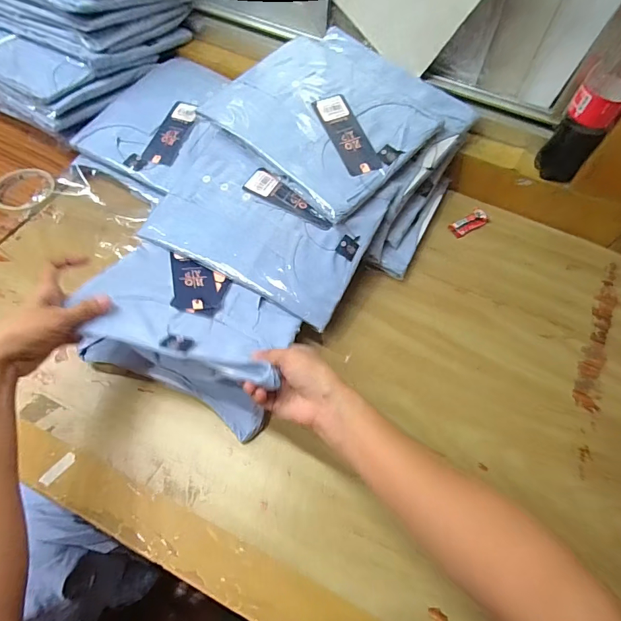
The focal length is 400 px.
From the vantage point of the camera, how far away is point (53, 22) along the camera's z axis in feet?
1.78

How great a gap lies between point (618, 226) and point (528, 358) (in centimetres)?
24.8

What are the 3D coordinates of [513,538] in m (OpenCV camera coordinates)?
(0.131, 0.147, 0.258)

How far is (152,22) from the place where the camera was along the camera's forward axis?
24.09 inches

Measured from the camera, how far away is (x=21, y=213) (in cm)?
57.2

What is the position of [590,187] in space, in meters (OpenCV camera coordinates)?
(0.377, -0.166, 0.536)

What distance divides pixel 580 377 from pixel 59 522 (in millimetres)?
631

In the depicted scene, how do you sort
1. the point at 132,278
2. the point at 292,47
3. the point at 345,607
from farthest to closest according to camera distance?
the point at 292,47 > the point at 132,278 > the point at 345,607

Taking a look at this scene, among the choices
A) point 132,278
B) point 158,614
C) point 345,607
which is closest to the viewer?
point 345,607

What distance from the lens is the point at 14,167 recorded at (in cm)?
61.2

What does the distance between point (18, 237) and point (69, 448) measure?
12.22 inches

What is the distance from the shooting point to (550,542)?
25.5 cm

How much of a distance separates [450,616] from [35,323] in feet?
1.45

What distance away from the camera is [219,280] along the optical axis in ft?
1.50

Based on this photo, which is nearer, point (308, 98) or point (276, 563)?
point (276, 563)

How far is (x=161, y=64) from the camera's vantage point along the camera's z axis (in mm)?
659

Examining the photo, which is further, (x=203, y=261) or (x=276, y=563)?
(x=203, y=261)

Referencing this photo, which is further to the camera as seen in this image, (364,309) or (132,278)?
(364,309)

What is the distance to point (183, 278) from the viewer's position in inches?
17.65

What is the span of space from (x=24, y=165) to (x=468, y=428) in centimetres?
73.1

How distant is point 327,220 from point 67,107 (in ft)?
1.34

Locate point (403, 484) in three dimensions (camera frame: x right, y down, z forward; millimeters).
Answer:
(69, 130, 298)

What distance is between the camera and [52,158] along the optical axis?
0.62 meters
